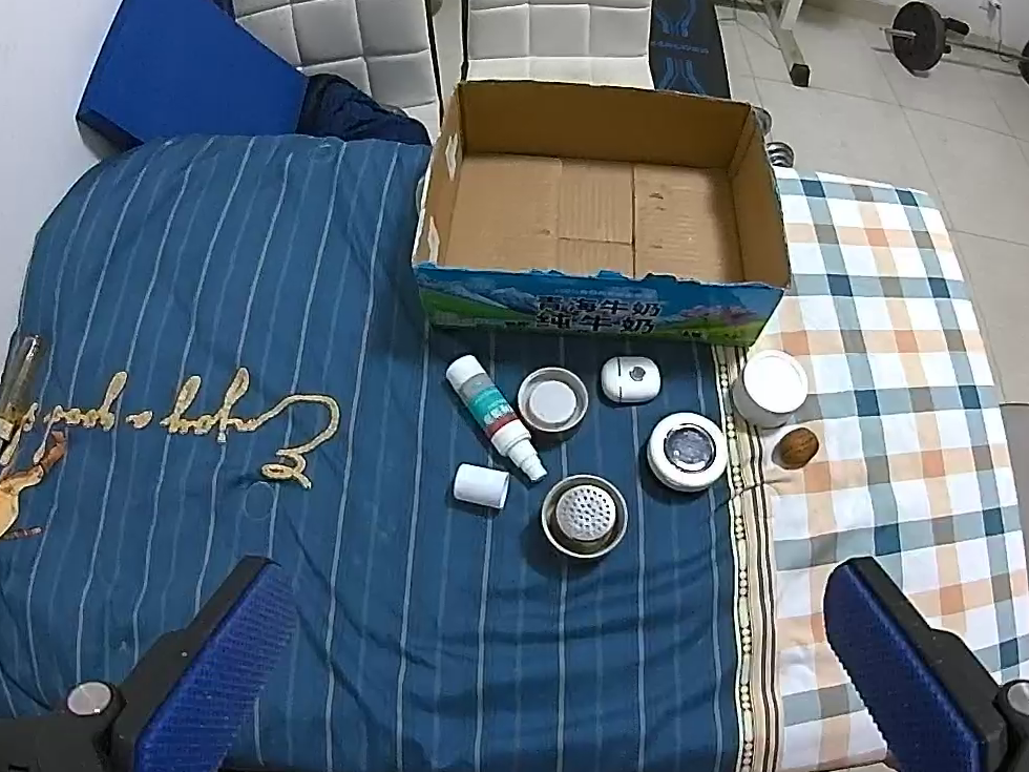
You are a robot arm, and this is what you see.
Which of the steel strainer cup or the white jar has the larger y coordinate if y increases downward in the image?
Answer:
the steel strainer cup
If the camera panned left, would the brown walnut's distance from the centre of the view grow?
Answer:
yes
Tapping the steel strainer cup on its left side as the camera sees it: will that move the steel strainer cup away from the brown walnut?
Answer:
no
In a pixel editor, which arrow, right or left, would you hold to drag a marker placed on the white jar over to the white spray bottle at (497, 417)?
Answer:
left
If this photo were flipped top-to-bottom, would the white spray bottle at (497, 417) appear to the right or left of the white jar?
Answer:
left
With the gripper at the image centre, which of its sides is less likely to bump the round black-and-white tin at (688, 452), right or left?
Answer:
left
